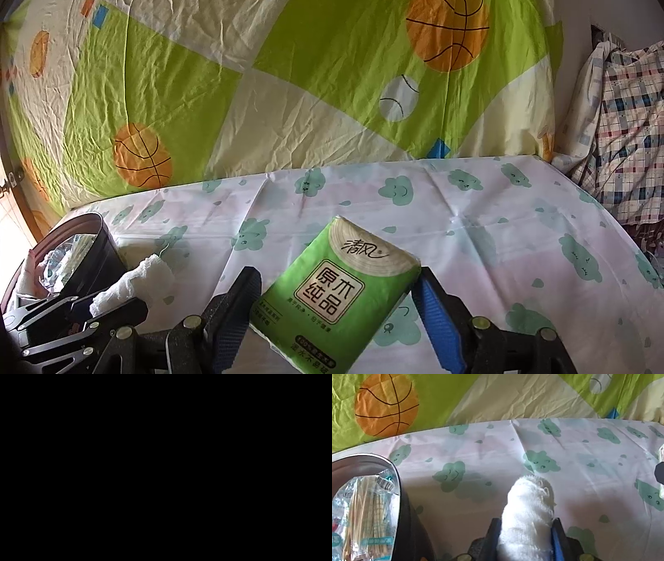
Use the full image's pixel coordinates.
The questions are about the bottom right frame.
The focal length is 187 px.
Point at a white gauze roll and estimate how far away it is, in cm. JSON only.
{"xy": [528, 527], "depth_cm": 10.1}
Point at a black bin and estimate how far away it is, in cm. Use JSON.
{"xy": [409, 512], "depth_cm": 11.7}
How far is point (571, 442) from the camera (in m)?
0.317
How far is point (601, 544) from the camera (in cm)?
16.1
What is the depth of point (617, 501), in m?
0.206
